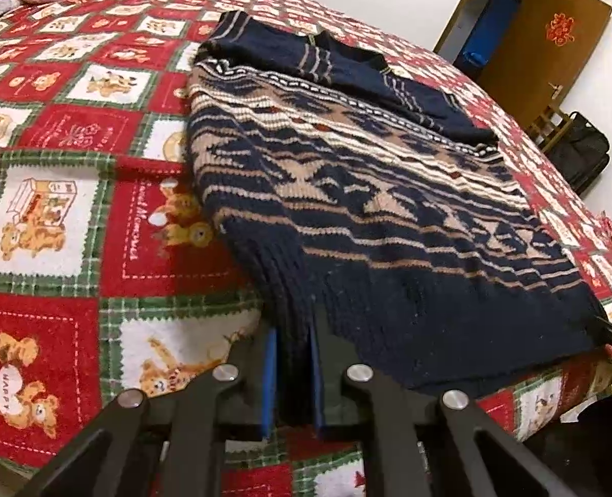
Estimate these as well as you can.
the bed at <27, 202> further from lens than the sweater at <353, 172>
no

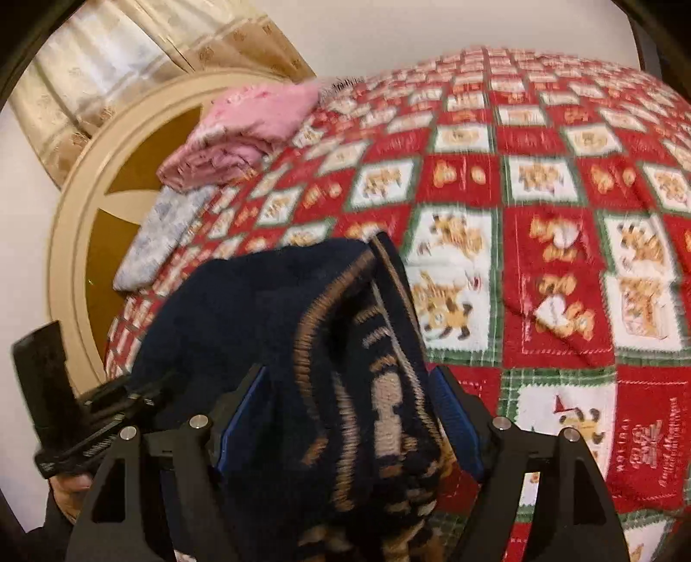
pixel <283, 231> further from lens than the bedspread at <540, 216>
yes

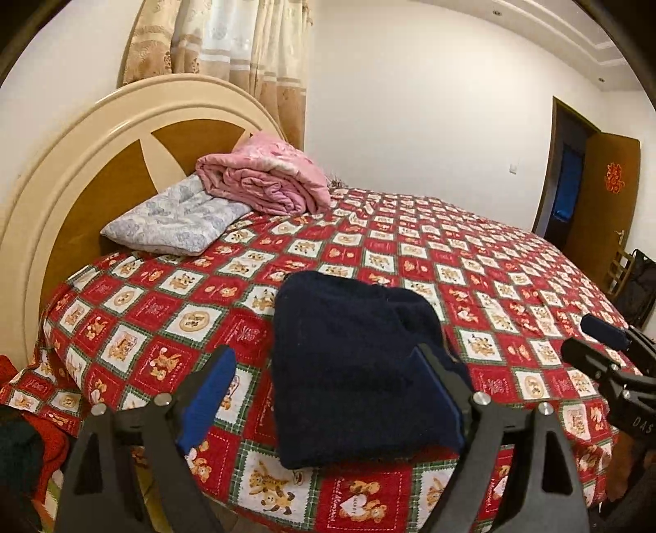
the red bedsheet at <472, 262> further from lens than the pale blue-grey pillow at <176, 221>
yes

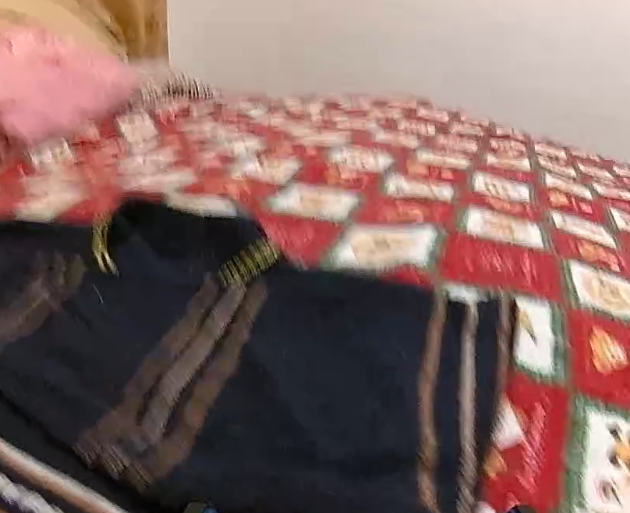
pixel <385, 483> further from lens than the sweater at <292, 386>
no

